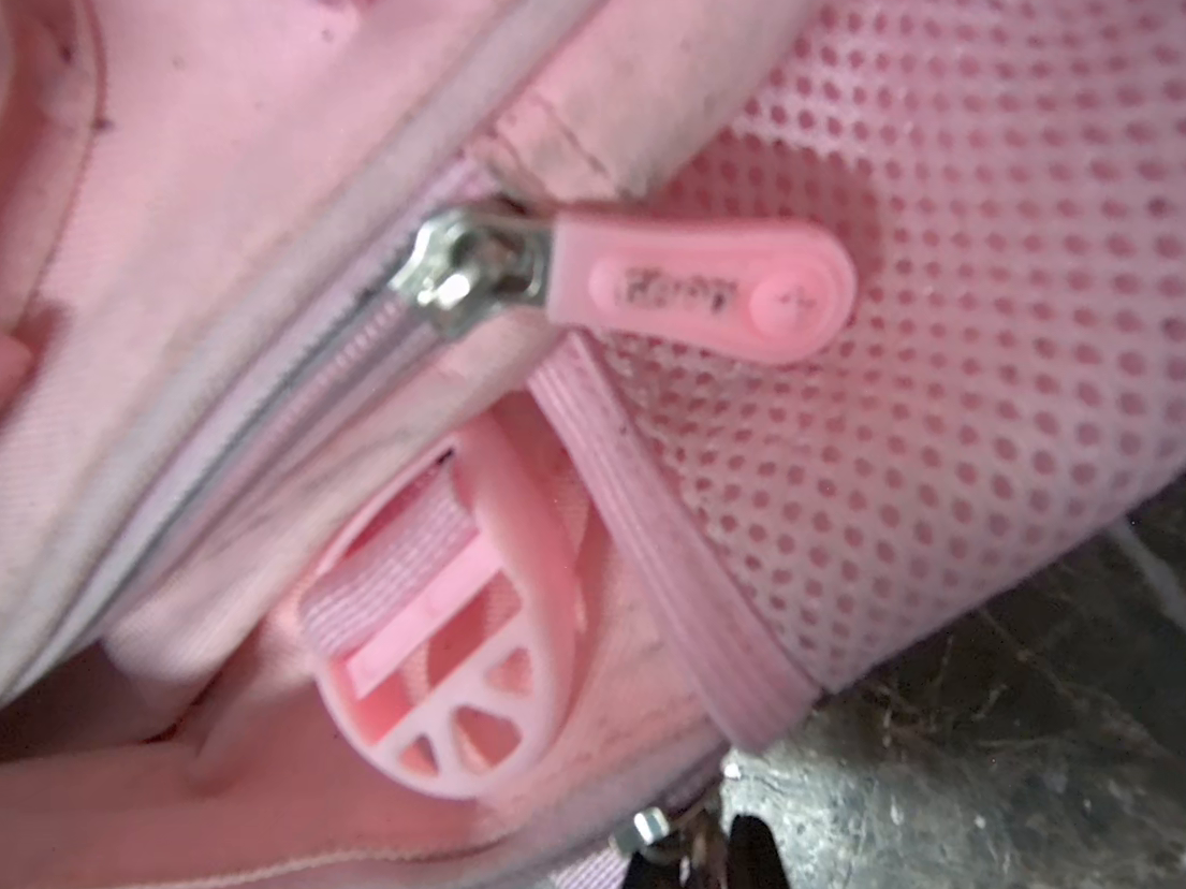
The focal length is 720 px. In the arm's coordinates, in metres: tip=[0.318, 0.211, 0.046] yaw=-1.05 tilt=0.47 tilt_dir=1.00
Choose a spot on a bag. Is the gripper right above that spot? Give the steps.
Bag: pixel (436, 285)
Going straight down, the gripper lands at: (730, 741)
Gap right in the picture ≈ -0.016 m
Gap up in the picture ≈ 0.065 m
Picture right, in the arm's axes = (cos(yaw), sin(yaw)) = (cos(-1.05), sin(-1.05)) = (0.498, -0.867)
Picture up, in the arm's axes = (-sin(yaw), cos(yaw)) = (0.867, 0.498)
Move = gap right * picture right + gap up * picture up = -0.016 * (0.498, -0.867) + 0.065 * (0.867, 0.498) = (0.048, 0.046) m
Target = tip + move = (0.318, 0.211) + (0.048, 0.046) = (0.366, 0.257) m
Distance to move = sqrt(0.048^2 + 0.046^2) = 0.066 m
Lined up (within 0.02 m)? 0.066 >= 0.02, so no
